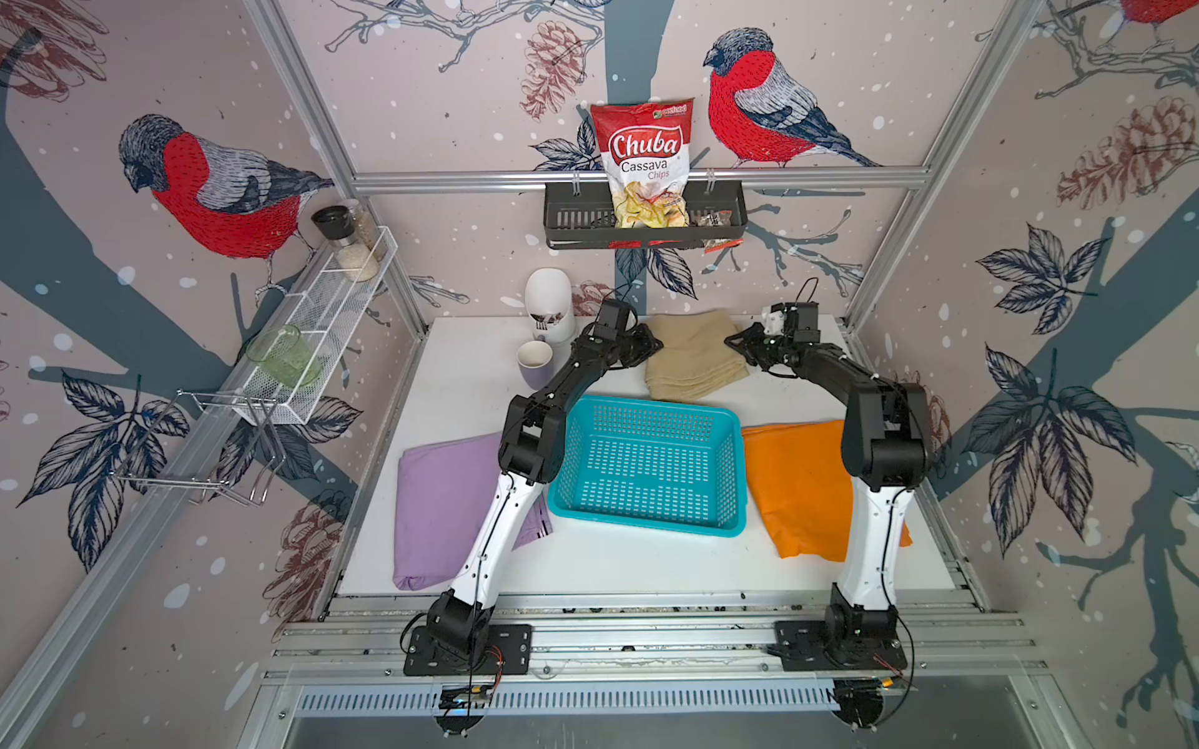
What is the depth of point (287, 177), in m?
0.80
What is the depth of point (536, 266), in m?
1.11
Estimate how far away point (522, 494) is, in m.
0.71
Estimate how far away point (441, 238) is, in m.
1.09
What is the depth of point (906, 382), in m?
1.06
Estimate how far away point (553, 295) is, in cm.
113.5
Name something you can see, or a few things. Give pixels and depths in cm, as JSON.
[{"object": "black lid spice jar", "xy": [337, 223], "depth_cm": 79.8}, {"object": "green glass bowl", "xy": [284, 352], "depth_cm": 68.4}, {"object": "red Chuba chips bag", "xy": [644, 146], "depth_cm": 81.3}, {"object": "wire hook rack", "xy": [230, 444], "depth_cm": 68.7}, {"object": "small glass spice jar", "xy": [367, 230], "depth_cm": 87.0}]
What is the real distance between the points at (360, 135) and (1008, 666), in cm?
148.7
